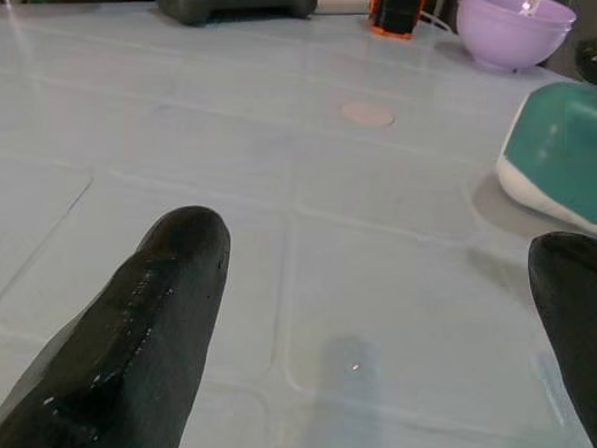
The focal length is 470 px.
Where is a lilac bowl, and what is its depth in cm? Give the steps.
Position in the image: (503, 39)
Edge pixels: (457, 19), (564, 39)
Apparent span = sqrt((564 - 457)**2 + (39 - 19)**2) = 109 px
Actual span ~ 13.1 cm
Depth = focal length * actual span / apparent span = 470 * 13.1 / 109 = 56.5 cm
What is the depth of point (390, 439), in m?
0.16
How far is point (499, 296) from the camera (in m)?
0.23
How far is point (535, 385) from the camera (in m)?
0.18
